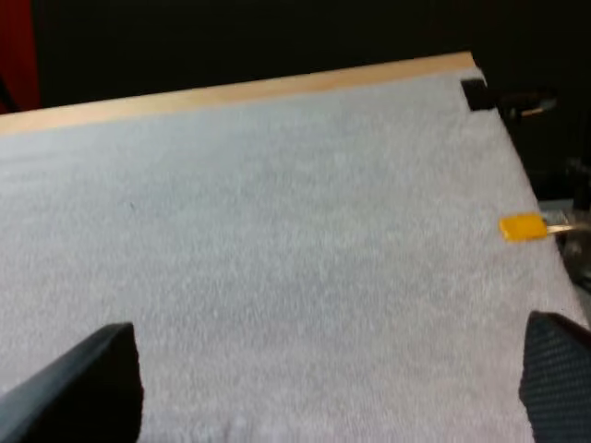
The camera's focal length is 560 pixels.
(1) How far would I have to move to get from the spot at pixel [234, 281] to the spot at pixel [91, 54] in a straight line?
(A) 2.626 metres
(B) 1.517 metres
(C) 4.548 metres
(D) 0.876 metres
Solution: (D) 0.876 metres
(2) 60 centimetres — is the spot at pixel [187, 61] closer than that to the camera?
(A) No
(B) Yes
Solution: (A) No
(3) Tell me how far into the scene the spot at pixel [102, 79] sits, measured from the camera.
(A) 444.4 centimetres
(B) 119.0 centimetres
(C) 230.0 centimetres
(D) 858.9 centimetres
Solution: (B) 119.0 centimetres
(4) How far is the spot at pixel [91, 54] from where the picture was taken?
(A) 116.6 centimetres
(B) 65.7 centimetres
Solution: (A) 116.6 centimetres
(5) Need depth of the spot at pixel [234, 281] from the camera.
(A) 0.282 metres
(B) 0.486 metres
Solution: (B) 0.486 metres
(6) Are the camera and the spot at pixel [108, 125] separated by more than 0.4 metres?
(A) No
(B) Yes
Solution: (B) Yes
